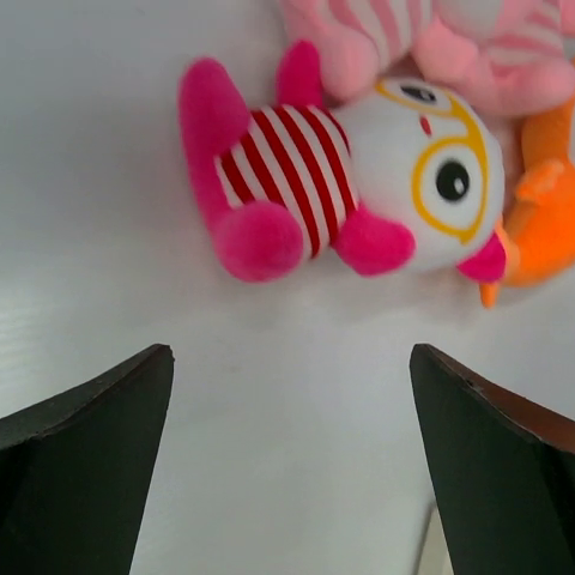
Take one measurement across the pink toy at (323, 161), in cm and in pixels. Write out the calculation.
True span ≈ 17.0 cm
Endpoints: (187, 161), (501, 161)
Span in pixels = 501 − 187 = 314 px
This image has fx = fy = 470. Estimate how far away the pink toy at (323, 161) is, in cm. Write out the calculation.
Distance from the camera = focal length × true span / span in pixels = 470 × 17.0 / 314 = 25.4 cm
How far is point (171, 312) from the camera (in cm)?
26.4
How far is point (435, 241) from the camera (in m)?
0.249
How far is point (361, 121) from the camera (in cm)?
24.5
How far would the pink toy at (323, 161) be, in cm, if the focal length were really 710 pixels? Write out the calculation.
Distance from the camera = focal length × true span / span in pixels = 710 × 17.0 / 314 = 38.4 cm
